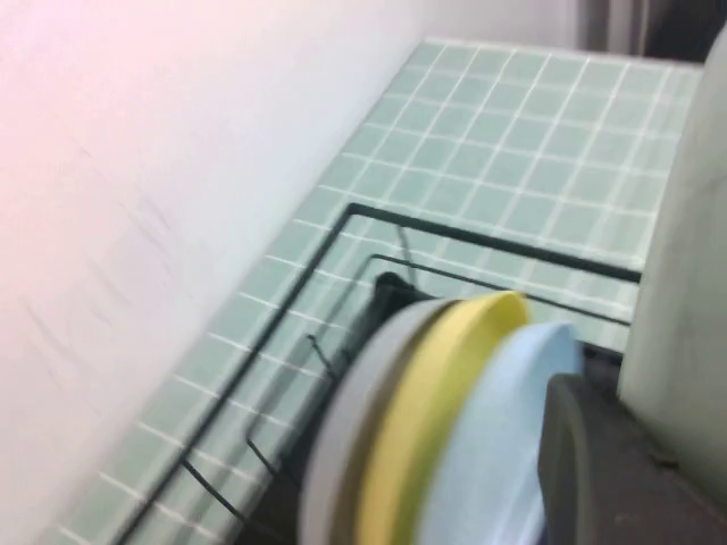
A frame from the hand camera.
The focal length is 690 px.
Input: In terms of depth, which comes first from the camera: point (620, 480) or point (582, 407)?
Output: point (620, 480)
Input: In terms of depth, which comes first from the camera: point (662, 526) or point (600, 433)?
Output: point (662, 526)
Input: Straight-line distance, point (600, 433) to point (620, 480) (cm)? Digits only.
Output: 1.3
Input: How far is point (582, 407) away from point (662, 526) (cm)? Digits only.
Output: 3.1
